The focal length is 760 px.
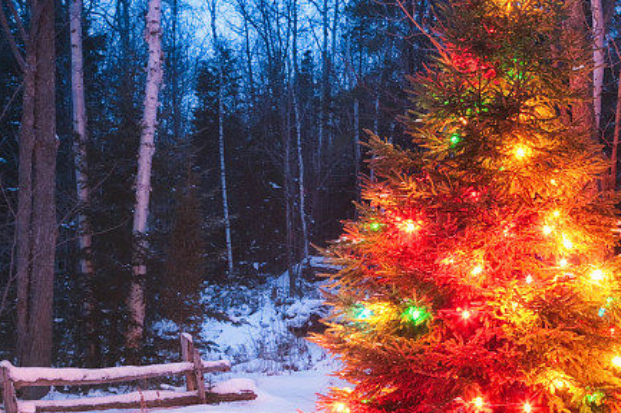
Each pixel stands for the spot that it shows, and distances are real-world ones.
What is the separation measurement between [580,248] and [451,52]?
6.01 feet

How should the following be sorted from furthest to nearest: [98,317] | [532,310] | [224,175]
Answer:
[224,175] → [98,317] → [532,310]

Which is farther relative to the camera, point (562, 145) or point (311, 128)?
point (311, 128)

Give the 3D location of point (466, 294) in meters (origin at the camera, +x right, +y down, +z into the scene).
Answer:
(1.14, 0.64, 5.42)

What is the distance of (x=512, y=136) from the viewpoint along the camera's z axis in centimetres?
564

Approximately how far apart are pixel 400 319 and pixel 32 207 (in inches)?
446

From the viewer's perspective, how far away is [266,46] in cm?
3309

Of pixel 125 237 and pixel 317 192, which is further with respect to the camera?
pixel 317 192

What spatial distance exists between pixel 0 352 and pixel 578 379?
1406cm

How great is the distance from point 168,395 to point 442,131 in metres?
8.34

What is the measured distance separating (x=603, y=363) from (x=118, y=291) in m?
11.9

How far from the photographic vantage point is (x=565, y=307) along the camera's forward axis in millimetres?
5206

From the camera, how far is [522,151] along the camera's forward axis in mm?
5643

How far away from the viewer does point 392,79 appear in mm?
25884

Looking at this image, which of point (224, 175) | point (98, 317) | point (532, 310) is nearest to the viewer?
point (532, 310)

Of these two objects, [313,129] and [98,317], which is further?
[313,129]

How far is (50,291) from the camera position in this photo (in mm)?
13744

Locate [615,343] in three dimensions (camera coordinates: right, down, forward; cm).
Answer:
(216, 97, 515)

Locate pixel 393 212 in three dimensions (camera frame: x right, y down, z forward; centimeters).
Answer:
(64, 5, 574)

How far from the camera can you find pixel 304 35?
110ft

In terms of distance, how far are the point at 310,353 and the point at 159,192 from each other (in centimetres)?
591

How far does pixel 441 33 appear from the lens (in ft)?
20.3

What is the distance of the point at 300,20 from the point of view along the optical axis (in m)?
33.3
